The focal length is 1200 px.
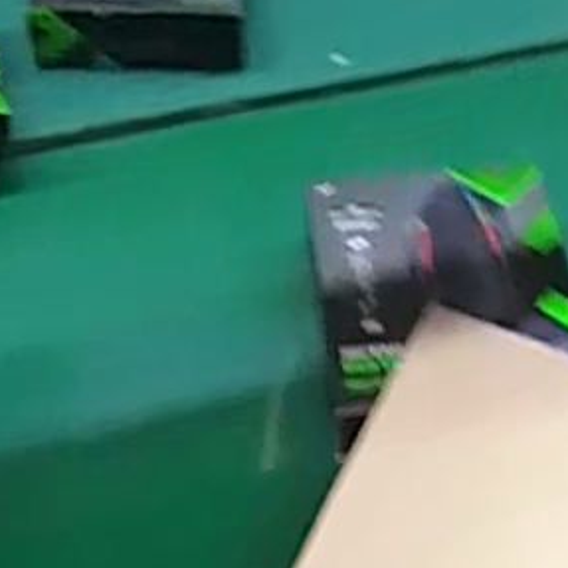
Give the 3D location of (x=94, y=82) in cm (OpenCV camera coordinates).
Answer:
(-14.8, -15.8, 96.1)

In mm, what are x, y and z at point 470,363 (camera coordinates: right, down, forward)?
(109, 47, 699)

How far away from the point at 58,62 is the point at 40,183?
0.128 m

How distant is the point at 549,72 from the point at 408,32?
271mm

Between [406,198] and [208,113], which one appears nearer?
[406,198]

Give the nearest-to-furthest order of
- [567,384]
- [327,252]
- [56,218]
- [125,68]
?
[567,384] < [327,252] < [56,218] < [125,68]

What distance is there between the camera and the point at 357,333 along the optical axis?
2.344 feet

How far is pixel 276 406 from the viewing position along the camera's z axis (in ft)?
2.313

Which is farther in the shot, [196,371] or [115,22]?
[115,22]

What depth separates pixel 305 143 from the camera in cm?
96.7

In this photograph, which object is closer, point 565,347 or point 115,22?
point 565,347

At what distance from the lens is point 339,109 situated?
3.159 feet

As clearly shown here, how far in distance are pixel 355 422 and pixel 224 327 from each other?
0.115 meters

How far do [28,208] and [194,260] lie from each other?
144mm

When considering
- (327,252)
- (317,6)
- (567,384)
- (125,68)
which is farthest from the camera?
(317,6)

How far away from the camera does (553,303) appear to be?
2.407 feet

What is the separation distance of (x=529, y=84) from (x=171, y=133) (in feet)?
1.046

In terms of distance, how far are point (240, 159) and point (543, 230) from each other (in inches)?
10.18

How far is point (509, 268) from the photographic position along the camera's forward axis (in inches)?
29.65

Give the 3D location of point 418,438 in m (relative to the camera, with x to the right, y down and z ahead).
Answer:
(0.078, 0.089, 0.687)

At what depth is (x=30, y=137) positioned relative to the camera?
35.72 inches

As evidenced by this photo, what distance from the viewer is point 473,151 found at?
1.011 metres

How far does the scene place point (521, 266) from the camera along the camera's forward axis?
0.754m
